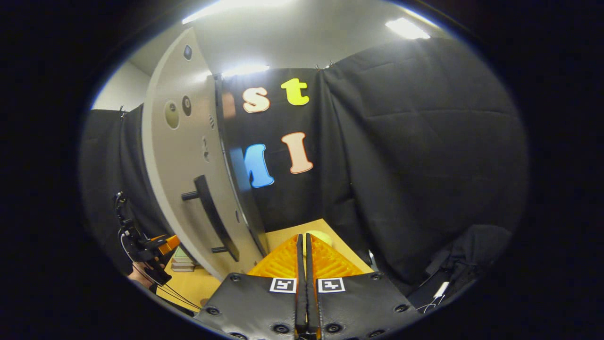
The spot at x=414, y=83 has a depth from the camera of 50 cm.
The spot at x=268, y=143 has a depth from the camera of 97 cm.
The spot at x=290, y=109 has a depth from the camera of 100 cm.
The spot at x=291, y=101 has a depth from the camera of 100 cm.
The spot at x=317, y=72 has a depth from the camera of 102 cm.
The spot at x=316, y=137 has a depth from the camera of 108 cm.
